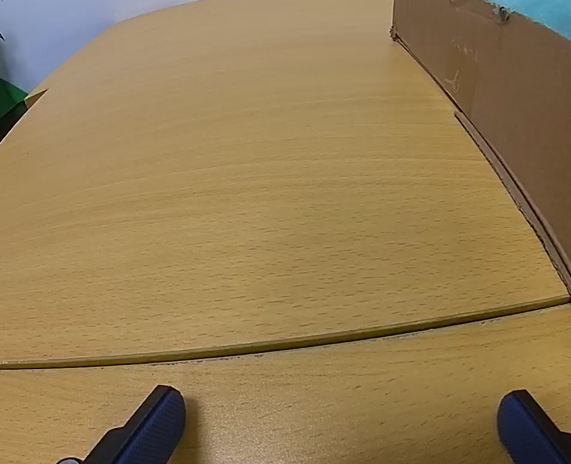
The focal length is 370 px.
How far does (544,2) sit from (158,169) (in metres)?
0.261

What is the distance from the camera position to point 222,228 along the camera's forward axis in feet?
0.543

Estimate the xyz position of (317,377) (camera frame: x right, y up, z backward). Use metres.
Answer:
(0.010, -0.047, -0.114)

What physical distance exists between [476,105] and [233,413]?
0.202m

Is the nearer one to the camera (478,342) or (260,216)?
(478,342)

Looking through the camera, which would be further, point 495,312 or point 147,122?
point 147,122

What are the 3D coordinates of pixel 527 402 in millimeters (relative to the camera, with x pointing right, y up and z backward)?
(65, -45, -78)

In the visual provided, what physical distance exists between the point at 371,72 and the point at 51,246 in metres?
0.252

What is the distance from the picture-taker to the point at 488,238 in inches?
5.70

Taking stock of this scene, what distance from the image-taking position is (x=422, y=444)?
9.4 centimetres

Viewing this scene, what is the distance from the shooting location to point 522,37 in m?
0.128

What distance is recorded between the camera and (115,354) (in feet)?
0.419

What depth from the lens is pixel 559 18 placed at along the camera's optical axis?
0.525 ft

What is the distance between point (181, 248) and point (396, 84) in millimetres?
195

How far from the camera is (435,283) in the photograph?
0.435 feet

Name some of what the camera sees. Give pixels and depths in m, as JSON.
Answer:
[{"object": "wooden table", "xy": [247, 165], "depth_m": 0.196}]

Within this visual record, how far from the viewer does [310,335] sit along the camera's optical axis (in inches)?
4.92

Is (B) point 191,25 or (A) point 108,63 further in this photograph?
(B) point 191,25
